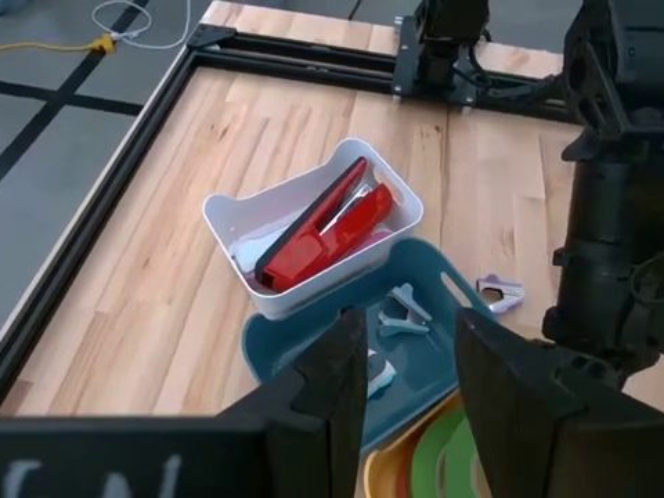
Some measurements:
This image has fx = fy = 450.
Depth to the surface at (469, 415), please. Answer in a sentence.
Answer: The z-distance from the camera to the surface at (469, 415) is 9.1 cm.
Can you tell how far the surface at (447, 293) is from the camera? Answer in a sentence.
Answer: The camera's distance to the surface at (447, 293) comes out to 43.3 cm.
Give me the range from the camera to the surface at (425, 390). Answer in a sentence.
Answer: The surface at (425, 390) appears at a camera distance of 42.8 cm.
Is the surface at (302, 98) nearer than 30 cm to the camera or not?
Answer: No
Please tell me the depth of the surface at (244, 320) as seen from the camera. Answer in a sentence.
Answer: Looking through the camera, the surface at (244, 320) is about 47.7 cm away.
Need depth of the surface at (139, 234) from the camera. Answer in a sentence.
Answer: The distance between the lens and the surface at (139, 234) is 53.5 cm.
Where along the depth axis is the surface at (433, 385), counting from the camera? Answer in a sentence.
Answer: In this image, the depth of the surface at (433, 385) is roughly 42.9 cm.
What's the spatial distance between the surface at (447, 293) and the surface at (244, 320)? Answer in a sentence.
Answer: Taking depth into account, the surface at (447, 293) and the surface at (244, 320) are 21.1 cm apart.
